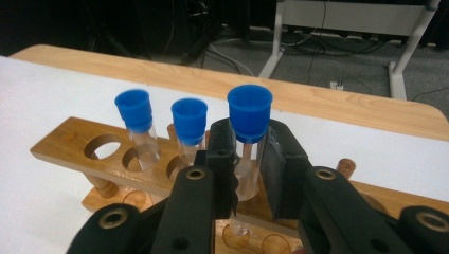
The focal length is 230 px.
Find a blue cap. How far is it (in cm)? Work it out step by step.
Location: (250, 97)
Endpoints: (250, 85), (250, 143)
Size in pixels = 143 − 85 = 58 px
Physical size ≈ 1.9 cm
Depth = focal length × physical size / size in pixels = 230 × 1.9 / 58 = 7.5 cm
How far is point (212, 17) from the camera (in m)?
1.843
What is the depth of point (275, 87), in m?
0.362
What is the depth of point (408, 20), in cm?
123.9
